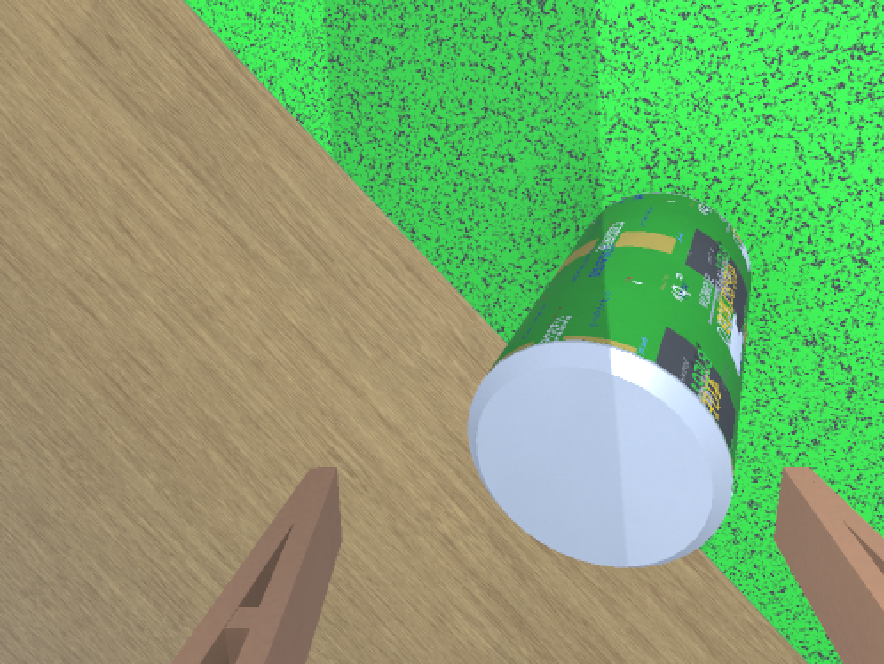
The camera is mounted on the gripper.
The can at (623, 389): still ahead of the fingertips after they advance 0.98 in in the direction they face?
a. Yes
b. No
a
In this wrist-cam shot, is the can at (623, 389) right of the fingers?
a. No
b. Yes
b
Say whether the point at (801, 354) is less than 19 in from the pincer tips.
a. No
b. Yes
b
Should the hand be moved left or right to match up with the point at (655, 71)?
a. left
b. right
b
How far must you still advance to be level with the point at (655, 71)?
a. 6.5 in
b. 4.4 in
a
